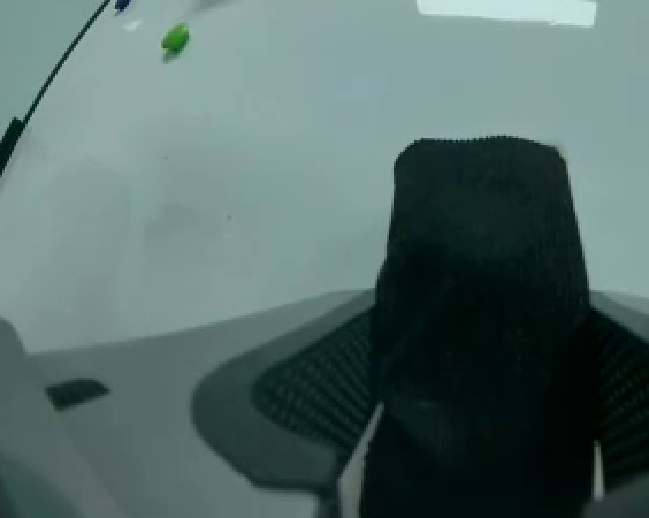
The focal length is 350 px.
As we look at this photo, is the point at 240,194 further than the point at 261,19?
No

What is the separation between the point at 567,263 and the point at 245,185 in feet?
0.510

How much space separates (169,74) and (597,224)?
0.311 metres

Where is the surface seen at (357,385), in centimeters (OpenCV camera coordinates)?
(0.9, 3.9, 11.5)

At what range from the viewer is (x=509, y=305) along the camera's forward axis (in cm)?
8.5

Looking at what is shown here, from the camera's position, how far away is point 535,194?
8.4 cm

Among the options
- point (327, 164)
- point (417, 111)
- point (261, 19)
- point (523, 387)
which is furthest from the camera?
point (261, 19)

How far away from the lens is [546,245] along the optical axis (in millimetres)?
83

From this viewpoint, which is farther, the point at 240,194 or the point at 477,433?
the point at 240,194

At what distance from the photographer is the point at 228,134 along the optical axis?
206 millimetres

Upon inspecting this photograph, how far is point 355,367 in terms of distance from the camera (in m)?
0.114

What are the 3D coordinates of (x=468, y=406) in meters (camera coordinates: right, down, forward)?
(0.038, 0.046, 0.101)

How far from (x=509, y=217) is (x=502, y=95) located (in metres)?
0.071

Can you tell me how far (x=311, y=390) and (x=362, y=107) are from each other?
0.404 ft

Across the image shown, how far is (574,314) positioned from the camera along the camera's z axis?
8.2cm

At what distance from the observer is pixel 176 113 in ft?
0.798

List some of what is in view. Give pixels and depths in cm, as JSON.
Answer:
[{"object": "eraser", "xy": [475, 346], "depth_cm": 9.7}]

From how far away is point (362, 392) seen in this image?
0.118 m
